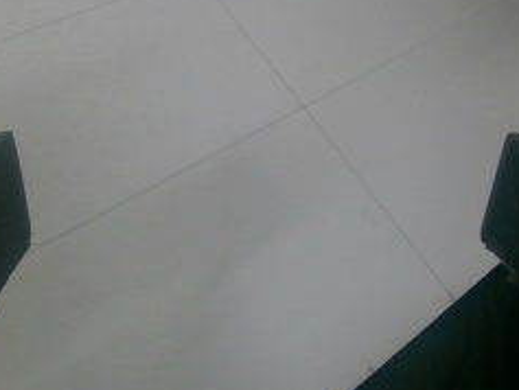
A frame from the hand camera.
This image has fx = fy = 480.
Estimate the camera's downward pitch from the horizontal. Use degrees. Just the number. 62
